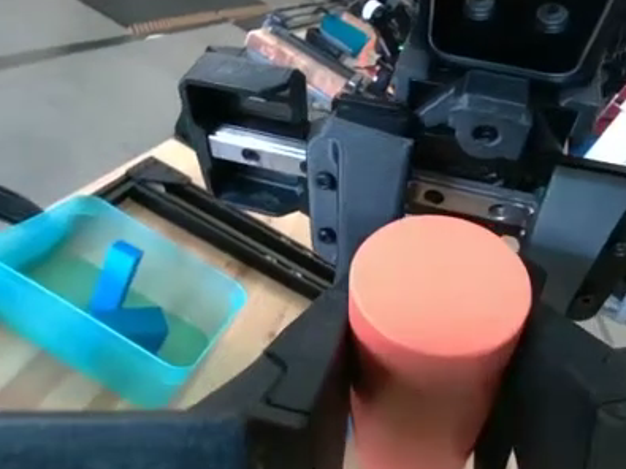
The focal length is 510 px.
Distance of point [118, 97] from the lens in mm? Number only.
2528
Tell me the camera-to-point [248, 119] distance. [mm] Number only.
174
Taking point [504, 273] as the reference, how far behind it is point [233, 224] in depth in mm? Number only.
602
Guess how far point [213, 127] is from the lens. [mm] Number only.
178
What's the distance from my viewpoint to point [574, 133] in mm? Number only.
159
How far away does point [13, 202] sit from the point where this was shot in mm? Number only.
498
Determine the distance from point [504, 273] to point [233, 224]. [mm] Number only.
617
